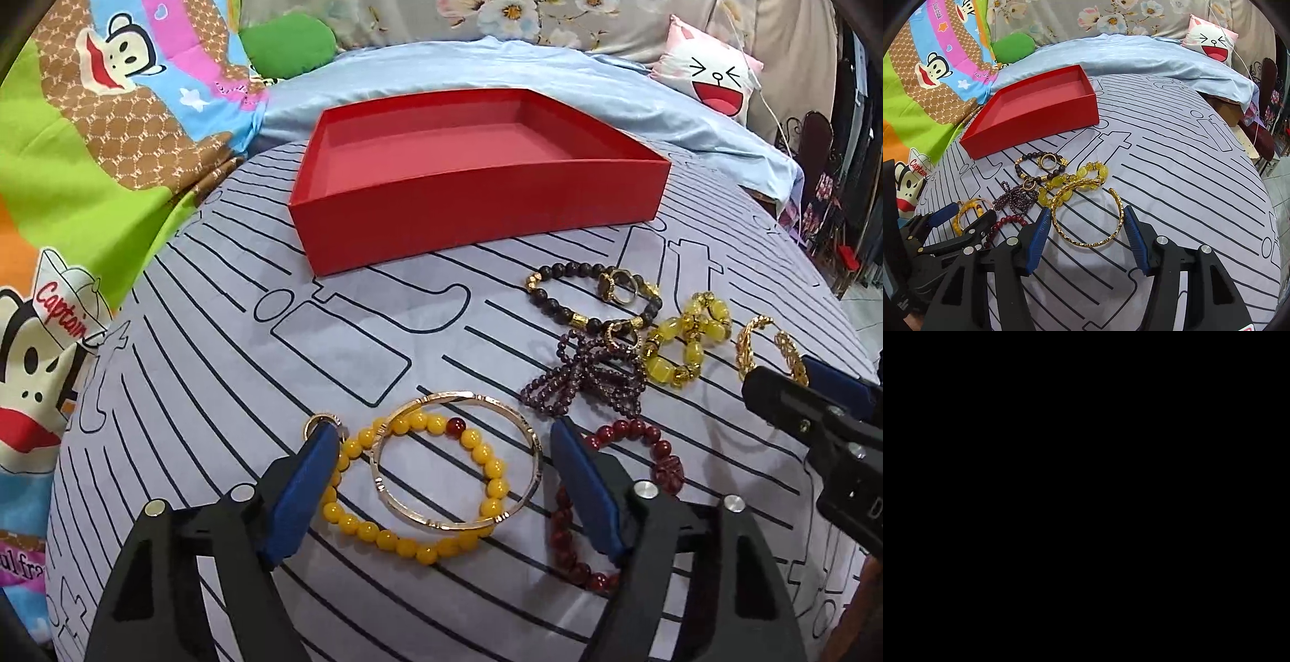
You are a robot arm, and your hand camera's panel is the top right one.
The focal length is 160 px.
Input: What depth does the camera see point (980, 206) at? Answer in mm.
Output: That's 171mm.
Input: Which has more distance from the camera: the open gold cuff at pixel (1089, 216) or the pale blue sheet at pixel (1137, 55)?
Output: The pale blue sheet is more distant.
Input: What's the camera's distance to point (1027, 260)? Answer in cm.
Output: Looks like 6cm.
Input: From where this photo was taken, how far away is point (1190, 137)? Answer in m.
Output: 0.18m, roughly.
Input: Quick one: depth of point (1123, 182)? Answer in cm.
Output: About 16cm.
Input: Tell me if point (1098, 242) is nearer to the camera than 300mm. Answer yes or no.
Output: Yes.
